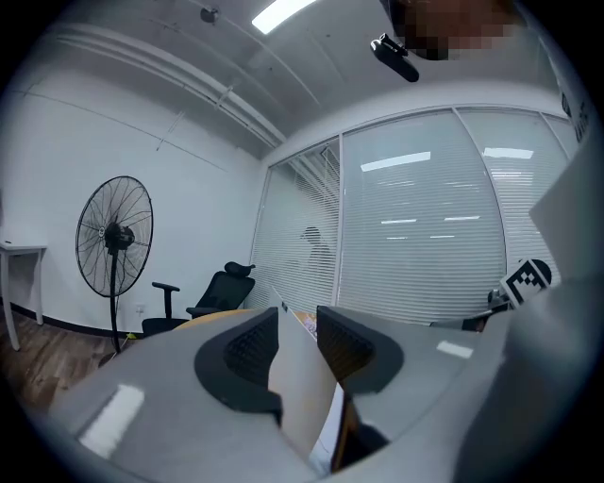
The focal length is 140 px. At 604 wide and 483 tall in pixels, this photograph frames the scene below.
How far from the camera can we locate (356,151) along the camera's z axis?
3.621ft

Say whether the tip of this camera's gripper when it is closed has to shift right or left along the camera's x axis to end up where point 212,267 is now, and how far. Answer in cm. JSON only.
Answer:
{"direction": "left", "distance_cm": 95.3}

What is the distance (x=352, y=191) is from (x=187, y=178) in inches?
66.21

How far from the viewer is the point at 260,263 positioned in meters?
1.529

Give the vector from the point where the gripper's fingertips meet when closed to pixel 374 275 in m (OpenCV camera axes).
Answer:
(0.478, 0.186, 0.720)

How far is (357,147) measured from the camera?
1106 mm

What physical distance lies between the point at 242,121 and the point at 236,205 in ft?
3.658

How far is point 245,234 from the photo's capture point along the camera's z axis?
175.5 cm

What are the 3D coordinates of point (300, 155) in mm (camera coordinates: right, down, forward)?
(29, -1006, 1562)

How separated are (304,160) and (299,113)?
1.112 m

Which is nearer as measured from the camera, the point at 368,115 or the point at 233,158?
the point at 368,115

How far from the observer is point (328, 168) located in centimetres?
125.3

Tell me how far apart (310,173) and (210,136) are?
1427 millimetres

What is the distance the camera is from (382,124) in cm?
97.7

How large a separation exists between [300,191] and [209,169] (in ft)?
3.778

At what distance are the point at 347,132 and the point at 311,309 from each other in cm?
166.7

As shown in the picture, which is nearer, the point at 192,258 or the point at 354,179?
the point at 354,179

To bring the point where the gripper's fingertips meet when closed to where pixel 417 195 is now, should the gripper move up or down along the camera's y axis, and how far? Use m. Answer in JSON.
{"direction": "up", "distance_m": 0.335}

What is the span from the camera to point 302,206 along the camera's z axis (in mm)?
1343

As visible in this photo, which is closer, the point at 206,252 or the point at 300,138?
the point at 206,252

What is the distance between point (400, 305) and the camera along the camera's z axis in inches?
27.00

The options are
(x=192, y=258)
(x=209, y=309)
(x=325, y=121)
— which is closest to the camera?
(x=209, y=309)

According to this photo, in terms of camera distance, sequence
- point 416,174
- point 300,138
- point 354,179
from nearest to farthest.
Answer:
point 416,174 → point 354,179 → point 300,138

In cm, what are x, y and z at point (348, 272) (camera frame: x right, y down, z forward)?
(35.1, 23.3, 94.0)

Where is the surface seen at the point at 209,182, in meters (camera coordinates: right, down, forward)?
(-1.042, -0.666, 1.460)

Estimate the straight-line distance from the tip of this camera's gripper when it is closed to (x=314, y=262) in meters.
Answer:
1.022

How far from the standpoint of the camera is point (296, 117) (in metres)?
1.811
